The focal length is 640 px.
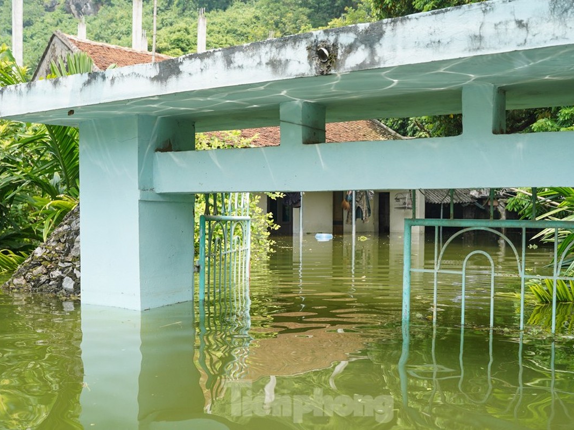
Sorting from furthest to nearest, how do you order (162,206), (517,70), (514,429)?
(162,206)
(517,70)
(514,429)

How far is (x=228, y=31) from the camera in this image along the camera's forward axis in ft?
113

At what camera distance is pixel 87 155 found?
7.07 metres

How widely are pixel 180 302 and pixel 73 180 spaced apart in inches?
155

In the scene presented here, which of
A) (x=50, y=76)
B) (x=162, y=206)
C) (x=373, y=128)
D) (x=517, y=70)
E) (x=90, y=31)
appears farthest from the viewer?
(x=90, y=31)

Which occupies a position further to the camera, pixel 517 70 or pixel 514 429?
pixel 517 70

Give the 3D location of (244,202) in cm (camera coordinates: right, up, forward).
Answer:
(-69, 20, 1054)

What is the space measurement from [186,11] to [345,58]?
35.1 m

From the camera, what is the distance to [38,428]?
3.65 m

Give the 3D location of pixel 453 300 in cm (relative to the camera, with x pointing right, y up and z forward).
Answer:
(212, -109, 812)

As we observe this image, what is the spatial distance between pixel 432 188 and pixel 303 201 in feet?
56.7

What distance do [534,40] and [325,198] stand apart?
63.5 ft

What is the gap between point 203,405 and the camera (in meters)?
4.04

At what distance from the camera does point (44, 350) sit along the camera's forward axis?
17.6 ft

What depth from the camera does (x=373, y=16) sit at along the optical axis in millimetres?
18539

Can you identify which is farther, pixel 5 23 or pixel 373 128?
pixel 5 23

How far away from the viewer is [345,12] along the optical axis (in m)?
33.4

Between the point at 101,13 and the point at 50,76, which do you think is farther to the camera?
the point at 101,13

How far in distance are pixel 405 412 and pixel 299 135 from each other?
277cm

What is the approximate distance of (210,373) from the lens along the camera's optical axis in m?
4.71

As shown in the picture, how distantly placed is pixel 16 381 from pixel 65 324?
198 centimetres

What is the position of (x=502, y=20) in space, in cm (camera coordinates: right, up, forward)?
(130, 117, 383)

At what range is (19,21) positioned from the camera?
84.0ft
